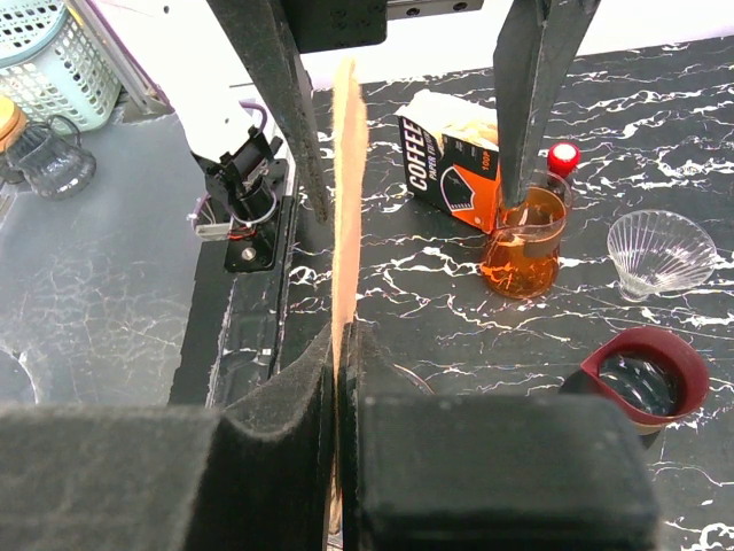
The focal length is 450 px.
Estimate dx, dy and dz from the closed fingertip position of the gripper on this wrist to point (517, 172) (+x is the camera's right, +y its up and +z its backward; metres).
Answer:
(0.068, 0.059, -0.029)

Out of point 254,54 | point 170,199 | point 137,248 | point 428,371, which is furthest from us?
point 170,199

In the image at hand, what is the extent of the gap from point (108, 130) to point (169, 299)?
42.7cm

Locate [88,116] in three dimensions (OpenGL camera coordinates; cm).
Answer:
(-50.1, 29.3, -80.2)

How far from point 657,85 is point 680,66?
2.21 inches

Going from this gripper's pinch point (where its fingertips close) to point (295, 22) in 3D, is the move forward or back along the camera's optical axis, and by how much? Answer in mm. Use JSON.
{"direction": "forward", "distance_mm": 27}

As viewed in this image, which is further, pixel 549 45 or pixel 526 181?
pixel 526 181

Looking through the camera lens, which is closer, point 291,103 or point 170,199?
point 291,103

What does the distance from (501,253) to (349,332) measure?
386 millimetres

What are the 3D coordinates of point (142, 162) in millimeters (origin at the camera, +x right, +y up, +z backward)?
(-381, 199, -759)

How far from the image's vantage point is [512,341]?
497 millimetres

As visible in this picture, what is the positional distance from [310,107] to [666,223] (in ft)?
1.717

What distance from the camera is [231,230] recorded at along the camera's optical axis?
635 mm

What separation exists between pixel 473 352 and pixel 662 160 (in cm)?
37.3

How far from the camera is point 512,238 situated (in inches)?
17.84

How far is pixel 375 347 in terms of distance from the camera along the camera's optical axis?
4.57 inches

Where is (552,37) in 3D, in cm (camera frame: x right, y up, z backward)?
(6.0, 7.9, -14.5)

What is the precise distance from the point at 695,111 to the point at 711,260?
0.254 meters

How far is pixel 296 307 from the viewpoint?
56.3 centimetres

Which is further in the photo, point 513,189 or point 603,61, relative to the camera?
point 603,61

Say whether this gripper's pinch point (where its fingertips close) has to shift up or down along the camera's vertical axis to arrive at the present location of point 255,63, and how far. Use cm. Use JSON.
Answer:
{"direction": "up", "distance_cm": 8.8}

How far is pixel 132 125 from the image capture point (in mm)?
818

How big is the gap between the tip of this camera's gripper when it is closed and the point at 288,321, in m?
0.416

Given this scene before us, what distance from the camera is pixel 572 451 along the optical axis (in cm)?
3.1

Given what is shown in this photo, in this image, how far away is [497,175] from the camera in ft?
1.600

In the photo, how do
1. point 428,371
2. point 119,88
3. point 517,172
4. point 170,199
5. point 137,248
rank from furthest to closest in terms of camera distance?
point 119,88 > point 170,199 > point 137,248 > point 428,371 > point 517,172

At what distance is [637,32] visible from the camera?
2.288 ft
